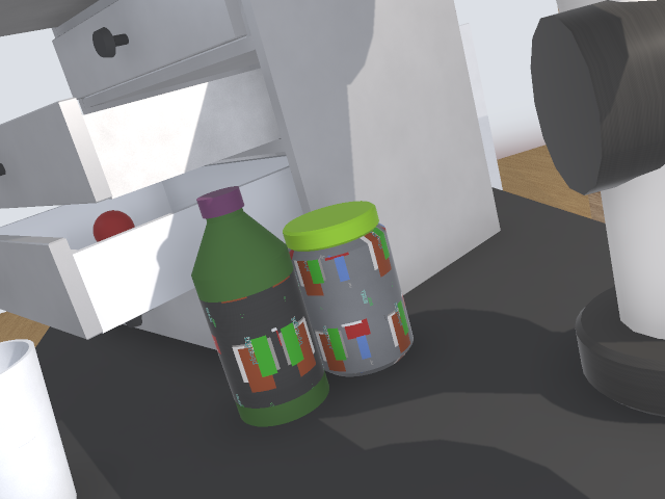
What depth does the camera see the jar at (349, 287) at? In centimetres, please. 45.8 centimetres.
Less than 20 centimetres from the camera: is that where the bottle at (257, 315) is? No.
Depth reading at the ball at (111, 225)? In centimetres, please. 66.8 centimetres.
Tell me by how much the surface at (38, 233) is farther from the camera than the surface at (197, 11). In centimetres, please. 20.1 centimetres.
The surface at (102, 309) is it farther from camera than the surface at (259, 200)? No.
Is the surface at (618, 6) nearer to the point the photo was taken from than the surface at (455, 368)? Yes.
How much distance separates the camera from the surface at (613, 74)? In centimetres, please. 29.7 centimetres.
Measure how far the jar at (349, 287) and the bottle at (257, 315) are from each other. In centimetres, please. 7.2 centimetres.
